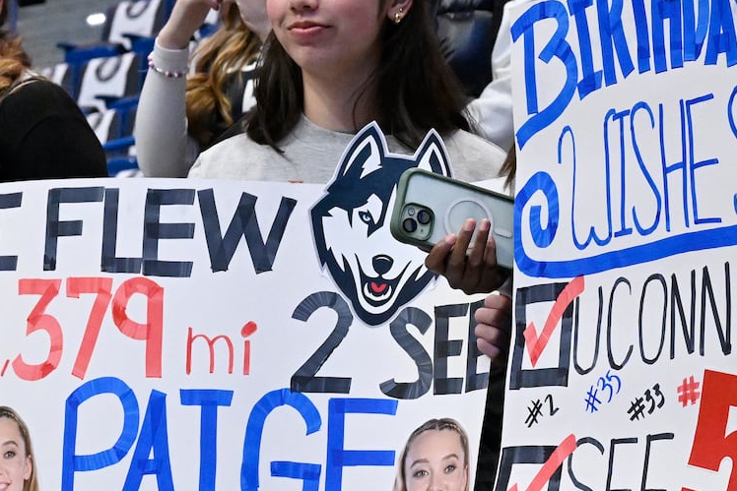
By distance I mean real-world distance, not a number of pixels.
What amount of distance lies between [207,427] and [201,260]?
223 millimetres

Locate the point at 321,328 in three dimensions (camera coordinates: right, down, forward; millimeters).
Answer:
(-58, 103, 2442)

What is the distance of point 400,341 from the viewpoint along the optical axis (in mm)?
2423

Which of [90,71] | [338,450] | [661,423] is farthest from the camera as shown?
[90,71]

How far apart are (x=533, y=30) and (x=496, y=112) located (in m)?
0.77

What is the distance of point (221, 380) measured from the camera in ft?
7.97

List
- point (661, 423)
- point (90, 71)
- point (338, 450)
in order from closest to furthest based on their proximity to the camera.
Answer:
point (661, 423) → point (338, 450) → point (90, 71)

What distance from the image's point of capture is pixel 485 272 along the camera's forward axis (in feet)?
7.35

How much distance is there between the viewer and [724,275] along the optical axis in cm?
197

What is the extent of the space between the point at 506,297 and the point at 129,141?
5.37 metres

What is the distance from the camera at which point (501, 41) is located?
312 cm

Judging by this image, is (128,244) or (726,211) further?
(128,244)

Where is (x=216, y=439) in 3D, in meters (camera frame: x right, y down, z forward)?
(-0.19, 0.24, 2.40)

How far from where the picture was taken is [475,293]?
2.33 meters

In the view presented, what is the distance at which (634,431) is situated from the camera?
6.58ft

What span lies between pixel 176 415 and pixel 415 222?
43cm

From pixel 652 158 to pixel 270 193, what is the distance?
593mm

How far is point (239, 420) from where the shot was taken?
241 cm

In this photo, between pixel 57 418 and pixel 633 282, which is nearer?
pixel 633 282

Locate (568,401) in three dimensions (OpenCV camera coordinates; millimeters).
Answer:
(208, 164, 2074)

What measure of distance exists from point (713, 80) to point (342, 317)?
2.05ft

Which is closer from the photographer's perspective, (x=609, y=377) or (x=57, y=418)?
(x=609, y=377)

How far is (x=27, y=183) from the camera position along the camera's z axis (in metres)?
2.58
